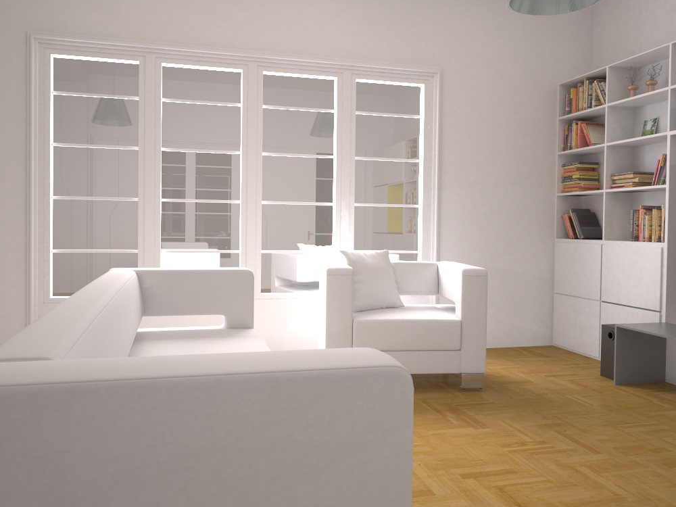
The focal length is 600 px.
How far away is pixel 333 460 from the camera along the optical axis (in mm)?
1092

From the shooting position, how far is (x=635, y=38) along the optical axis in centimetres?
516

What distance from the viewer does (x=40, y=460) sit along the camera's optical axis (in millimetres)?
964

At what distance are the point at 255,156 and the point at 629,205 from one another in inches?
125

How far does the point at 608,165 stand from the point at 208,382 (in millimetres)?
4787

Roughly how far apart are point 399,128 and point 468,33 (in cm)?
108

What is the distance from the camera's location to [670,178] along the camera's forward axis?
14.3 ft

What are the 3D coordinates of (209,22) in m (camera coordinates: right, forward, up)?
(-1.03, 4.77, 1.85)

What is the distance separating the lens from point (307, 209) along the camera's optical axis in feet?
16.7

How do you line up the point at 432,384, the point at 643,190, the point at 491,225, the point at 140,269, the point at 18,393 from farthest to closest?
the point at 491,225 → the point at 643,190 → the point at 432,384 → the point at 140,269 → the point at 18,393

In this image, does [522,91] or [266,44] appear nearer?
[266,44]

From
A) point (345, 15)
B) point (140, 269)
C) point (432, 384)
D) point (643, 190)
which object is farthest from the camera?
point (345, 15)

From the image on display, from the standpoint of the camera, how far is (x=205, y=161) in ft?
15.9

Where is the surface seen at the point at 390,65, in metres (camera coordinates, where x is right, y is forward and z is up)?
(0.45, 5.14, 1.62)

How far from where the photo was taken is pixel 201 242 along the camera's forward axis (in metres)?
4.88

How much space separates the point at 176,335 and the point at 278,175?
2.19m

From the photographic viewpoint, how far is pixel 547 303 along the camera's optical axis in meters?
5.69

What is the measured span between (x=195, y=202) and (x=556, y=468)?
3.31 m

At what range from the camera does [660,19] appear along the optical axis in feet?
16.0

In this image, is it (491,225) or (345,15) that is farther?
(491,225)

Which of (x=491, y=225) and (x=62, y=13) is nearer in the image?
(x=62, y=13)

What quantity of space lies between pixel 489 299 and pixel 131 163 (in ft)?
10.9

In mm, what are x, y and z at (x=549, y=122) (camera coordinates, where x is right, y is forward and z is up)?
(1996, 5610, 1239)
